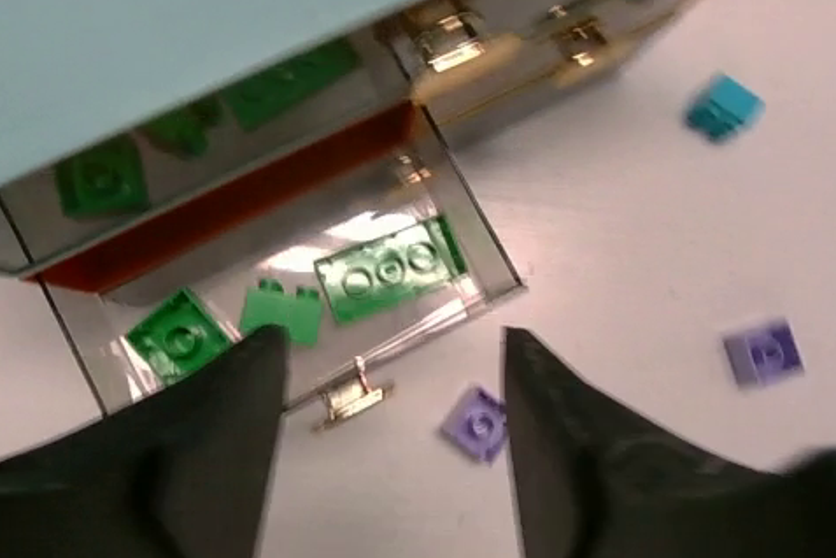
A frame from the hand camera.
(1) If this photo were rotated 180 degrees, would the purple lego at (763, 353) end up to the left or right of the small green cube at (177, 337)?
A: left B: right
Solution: A
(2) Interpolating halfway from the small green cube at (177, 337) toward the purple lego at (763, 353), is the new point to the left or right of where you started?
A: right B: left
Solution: A
